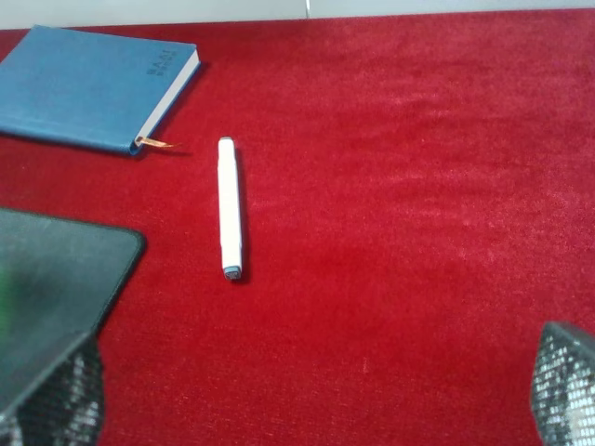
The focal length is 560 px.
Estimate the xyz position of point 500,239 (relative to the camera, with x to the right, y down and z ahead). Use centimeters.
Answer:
(15.6, 1.2, 44.1)

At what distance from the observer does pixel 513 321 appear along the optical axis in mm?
396

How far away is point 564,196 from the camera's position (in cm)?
46.3

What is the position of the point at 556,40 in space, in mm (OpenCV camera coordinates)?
(267, -191, 595)

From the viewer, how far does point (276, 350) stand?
398 millimetres

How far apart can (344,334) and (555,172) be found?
0.234 meters

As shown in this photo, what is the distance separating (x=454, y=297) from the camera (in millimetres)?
412

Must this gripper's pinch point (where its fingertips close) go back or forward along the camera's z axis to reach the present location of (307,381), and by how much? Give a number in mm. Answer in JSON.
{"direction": "forward", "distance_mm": 262}

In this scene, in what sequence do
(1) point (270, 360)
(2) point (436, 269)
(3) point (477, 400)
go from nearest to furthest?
(3) point (477, 400), (1) point (270, 360), (2) point (436, 269)

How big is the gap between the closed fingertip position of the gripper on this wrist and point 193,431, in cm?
27.8

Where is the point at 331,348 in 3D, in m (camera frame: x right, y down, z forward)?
(0.022, 0.087, 0.395)

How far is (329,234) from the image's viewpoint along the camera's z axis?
45.8cm

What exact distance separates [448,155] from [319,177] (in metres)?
0.116

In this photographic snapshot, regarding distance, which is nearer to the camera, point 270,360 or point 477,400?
point 477,400

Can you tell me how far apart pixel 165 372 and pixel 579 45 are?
1.679ft

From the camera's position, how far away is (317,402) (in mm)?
372

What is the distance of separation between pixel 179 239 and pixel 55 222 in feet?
0.371

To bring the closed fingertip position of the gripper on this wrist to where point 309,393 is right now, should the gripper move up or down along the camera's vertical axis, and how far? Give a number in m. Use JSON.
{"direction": "down", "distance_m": 0.083}

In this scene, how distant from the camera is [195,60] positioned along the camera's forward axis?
0.610 m

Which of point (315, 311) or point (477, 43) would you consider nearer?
point (315, 311)

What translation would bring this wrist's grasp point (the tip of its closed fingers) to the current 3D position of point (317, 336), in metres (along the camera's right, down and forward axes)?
(0.010, 0.050, 0.281)

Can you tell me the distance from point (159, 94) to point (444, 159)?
0.284 m

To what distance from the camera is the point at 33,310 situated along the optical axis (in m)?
0.434

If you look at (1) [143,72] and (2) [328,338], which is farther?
(1) [143,72]

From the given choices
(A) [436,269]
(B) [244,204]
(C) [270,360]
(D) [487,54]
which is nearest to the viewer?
(C) [270,360]

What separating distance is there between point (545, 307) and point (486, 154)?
0.506 ft

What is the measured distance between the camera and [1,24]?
27.76 inches
